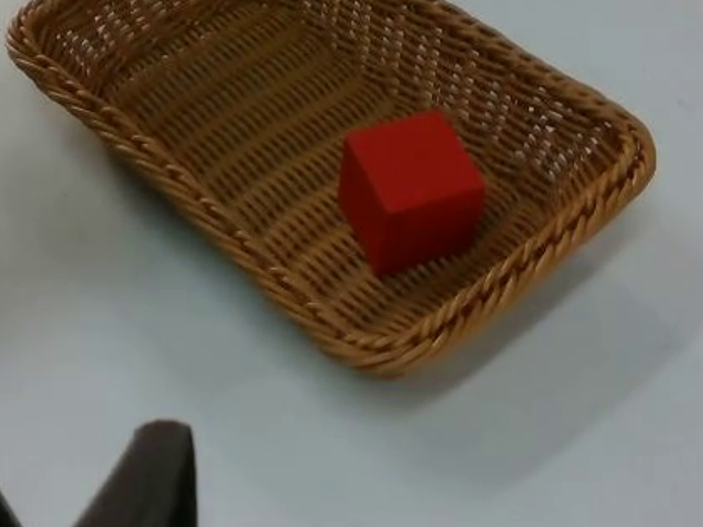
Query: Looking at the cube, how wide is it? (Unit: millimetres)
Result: 69 millimeters
